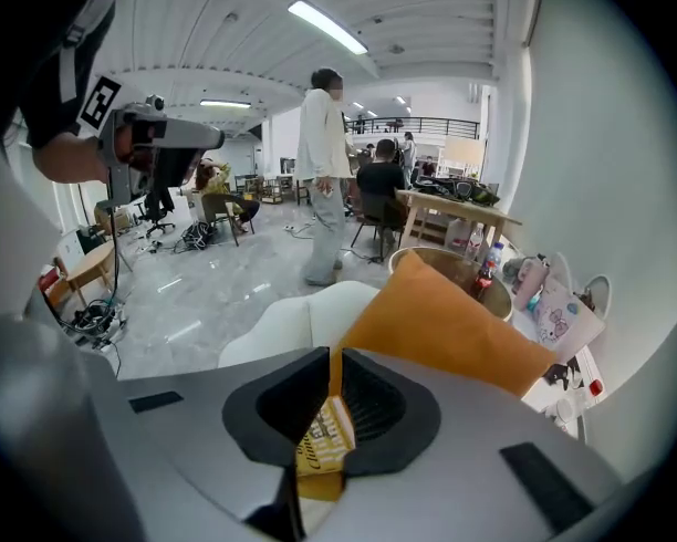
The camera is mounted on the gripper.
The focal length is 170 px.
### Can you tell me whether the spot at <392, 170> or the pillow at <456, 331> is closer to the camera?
The pillow at <456, 331>

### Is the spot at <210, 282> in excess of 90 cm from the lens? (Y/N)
Y

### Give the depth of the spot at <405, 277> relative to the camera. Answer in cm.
Roughly 34.3 cm

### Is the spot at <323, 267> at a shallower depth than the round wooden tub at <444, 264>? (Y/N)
N

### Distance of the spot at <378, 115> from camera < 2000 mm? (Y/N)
N

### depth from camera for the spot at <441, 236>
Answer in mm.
Roughly 2213 mm

